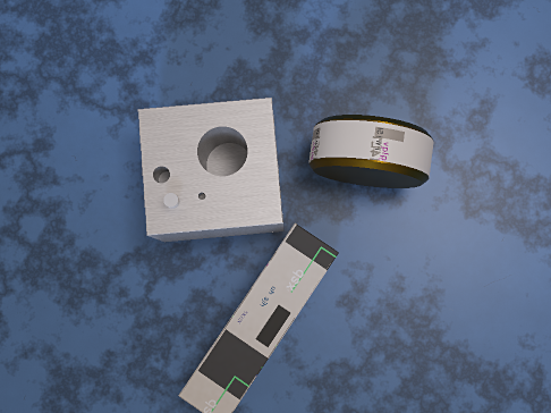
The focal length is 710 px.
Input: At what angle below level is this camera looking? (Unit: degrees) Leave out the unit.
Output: 83
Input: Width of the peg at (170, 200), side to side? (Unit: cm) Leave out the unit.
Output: 1.0
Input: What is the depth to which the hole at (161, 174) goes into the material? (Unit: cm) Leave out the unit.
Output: 2.2
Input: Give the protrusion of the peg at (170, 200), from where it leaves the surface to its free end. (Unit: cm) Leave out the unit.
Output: 0.8
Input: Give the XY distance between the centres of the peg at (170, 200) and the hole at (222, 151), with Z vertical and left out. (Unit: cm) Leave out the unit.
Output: 4.7
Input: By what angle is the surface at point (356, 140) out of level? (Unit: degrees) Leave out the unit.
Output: 19
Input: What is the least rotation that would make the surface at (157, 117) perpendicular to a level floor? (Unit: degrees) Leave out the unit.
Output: 90
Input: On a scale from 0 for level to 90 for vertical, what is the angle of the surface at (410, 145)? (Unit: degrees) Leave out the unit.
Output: 32
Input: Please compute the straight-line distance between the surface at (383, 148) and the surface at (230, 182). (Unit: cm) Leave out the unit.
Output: 10.4
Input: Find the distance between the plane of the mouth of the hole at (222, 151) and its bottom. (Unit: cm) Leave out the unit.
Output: 5.5
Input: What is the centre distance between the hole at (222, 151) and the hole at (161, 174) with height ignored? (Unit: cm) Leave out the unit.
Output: 4.4
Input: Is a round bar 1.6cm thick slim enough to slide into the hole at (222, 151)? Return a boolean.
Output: True
